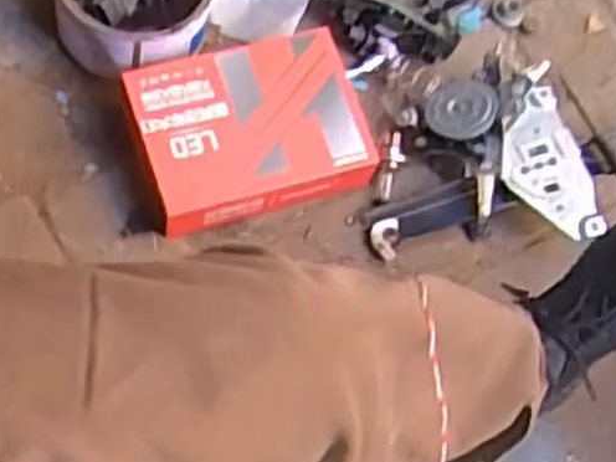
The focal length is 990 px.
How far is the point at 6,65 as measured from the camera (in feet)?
3.151

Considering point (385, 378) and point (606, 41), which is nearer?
point (385, 378)

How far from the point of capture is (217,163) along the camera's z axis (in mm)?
915

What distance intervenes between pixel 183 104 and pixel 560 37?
1.413 ft

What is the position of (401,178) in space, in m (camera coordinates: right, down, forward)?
(0.092, -0.052, 0.987)

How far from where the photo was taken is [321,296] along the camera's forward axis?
496 millimetres

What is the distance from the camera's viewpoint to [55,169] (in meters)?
0.935

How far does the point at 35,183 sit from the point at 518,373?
48.4 centimetres

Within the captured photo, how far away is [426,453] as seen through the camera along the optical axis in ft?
2.373

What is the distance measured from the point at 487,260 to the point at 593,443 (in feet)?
0.651

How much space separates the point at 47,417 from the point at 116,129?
0.562m

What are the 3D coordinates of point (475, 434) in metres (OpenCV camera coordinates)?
(0.124, 0.152, 0.745)

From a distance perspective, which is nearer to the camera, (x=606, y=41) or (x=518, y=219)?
(x=518, y=219)

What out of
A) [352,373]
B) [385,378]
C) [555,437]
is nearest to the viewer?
[352,373]

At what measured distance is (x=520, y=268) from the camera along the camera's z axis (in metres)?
0.995

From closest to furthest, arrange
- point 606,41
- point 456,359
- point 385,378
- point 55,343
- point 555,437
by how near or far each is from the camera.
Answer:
1. point 55,343
2. point 385,378
3. point 456,359
4. point 555,437
5. point 606,41

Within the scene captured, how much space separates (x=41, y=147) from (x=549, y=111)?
1.645 ft

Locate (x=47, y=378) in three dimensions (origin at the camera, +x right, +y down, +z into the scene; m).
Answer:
(-0.117, 0.066, 0.434)

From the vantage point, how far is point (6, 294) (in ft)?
1.508

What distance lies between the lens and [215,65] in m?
0.942

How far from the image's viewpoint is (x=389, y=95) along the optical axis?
1045mm

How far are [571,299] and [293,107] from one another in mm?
306

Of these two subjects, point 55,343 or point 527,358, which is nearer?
point 55,343
